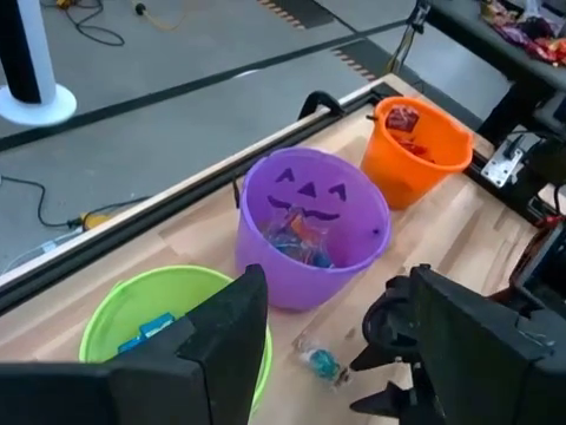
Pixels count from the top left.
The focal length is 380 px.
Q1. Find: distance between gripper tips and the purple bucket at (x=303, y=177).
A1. 40.2 centimeters

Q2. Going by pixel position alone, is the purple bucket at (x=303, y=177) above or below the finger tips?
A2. above

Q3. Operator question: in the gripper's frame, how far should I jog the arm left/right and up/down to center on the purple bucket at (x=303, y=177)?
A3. 1.4 centimeters left / 6.9 centimeters down

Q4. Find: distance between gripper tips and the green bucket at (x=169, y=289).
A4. 29.2 centimeters

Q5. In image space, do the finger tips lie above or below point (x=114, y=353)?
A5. above

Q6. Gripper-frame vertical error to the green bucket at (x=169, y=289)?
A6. 13.4 centimeters down

